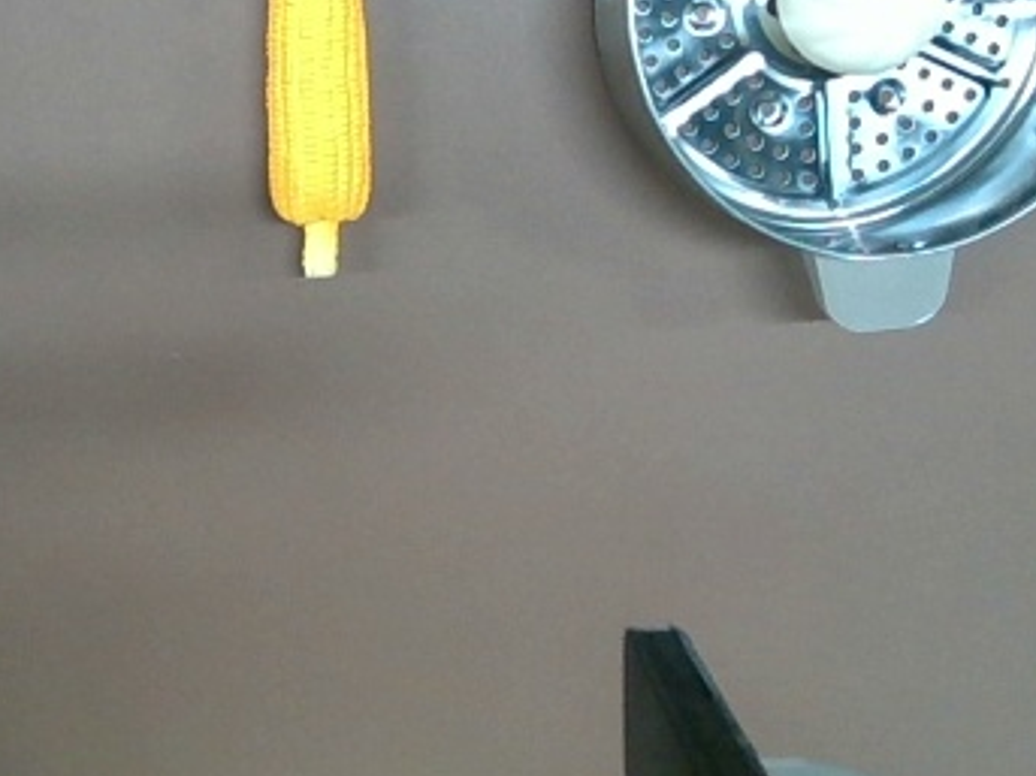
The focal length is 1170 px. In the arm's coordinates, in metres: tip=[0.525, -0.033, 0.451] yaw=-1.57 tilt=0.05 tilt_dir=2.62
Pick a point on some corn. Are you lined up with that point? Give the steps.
Corn: pixel (315, 16)
Going straight down, the gripper lands at: (353, 207)
Offset right in the image ≈ -0.017 m
Offset up in the image ≈ 0.093 m
Image right, in the arm's axes = (cos(yaw), sin(yaw)) = (cos(-1.57), sin(-1.57)) = (0.001, -1.000)
Image up, in the arm's axes = (-sin(yaw), cos(yaw)) = (1.000, 0.001)
Move = offset right × image right + offset up × image up = -0.017 × (0.001, -1.000) + 0.093 × (1.000, 0.001) = (0.093, 0.017) m
New position = tip + move = (0.525, -0.033) + (0.093, 0.017) = (0.618, -0.016) m
Distance to move = √(0.093² + 0.017²) = 0.095 m
Lined up (within 0.02 m)? 0.095 ≥ 0.02, so no
